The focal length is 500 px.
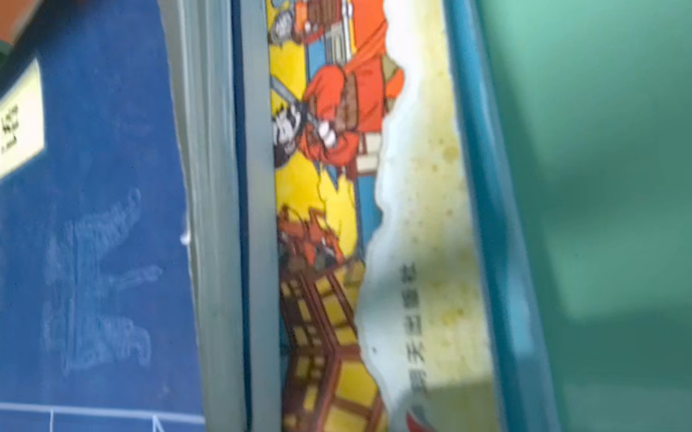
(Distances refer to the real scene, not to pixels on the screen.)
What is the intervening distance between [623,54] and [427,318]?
57 millimetres

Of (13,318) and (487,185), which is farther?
(13,318)

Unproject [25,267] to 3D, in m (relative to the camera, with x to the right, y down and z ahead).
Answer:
(-0.107, 0.016, 0.156)

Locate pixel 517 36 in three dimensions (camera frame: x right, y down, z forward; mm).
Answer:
(34, -35, 107)

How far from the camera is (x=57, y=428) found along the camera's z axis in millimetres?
135

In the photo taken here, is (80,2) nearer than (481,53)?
No

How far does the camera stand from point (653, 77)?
3.68 inches

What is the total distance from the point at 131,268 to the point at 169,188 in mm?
23

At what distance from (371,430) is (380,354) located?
0.014 meters

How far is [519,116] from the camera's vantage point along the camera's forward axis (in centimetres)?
10.5

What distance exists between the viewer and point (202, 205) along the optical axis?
10.8cm

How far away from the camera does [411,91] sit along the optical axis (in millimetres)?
109

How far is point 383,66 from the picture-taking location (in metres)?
0.113

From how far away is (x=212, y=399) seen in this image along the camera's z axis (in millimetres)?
102

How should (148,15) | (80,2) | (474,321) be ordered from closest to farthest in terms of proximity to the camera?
1. (474,321)
2. (148,15)
3. (80,2)

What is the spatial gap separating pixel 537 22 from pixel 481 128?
2.4cm

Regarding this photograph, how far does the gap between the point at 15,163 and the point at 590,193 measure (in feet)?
0.577

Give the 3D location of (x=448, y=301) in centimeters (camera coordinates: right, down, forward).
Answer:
(1.9, 1.5, 9.9)

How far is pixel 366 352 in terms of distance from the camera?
0.108m

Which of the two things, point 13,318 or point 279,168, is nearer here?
point 279,168

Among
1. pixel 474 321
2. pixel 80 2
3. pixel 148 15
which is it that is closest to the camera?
pixel 474 321

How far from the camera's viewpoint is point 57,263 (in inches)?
5.60

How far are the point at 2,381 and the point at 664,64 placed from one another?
0.654ft
